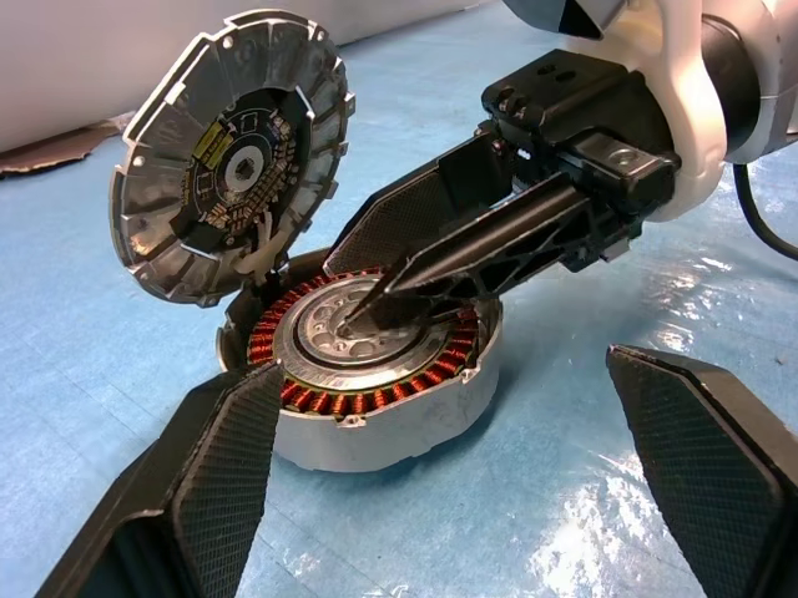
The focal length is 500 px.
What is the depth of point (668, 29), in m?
0.123
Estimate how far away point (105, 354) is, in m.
0.209
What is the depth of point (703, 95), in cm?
13.0
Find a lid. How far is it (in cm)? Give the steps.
Pixel: (226, 175)
Edge pixels: (141, 283), (323, 30)
Size in the image = √((323 - 141)² + (283 - 30)²) = 312 px
Physical size ≈ 8.7 cm
Depth = focal length · physical size / size in the image = 500 · 8.7 / 312 = 13.9 cm
